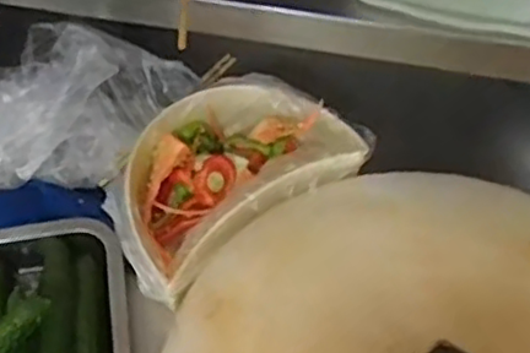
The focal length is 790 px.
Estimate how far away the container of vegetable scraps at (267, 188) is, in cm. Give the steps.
Edge pixels: (137, 283), (350, 125)
Actual size ≈ 26.4 cm
Apparent size = √((350 - 137)² + (283 - 125)²) = 265 px
Depth = focal length · actual size / apparent size = 790 · 26.4 / 265 = 78.7 cm
